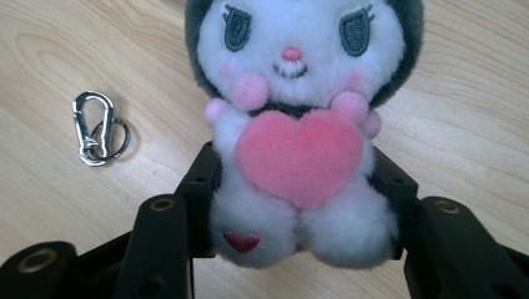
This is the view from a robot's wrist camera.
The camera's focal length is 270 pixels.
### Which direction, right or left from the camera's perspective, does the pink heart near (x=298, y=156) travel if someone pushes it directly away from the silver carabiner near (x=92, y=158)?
right

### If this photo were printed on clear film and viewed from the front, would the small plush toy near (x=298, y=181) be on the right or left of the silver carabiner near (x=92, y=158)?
right

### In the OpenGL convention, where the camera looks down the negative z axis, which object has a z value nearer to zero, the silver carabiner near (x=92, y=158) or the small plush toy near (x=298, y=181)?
the small plush toy

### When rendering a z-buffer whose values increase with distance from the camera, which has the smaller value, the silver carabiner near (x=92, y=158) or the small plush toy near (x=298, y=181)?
the small plush toy

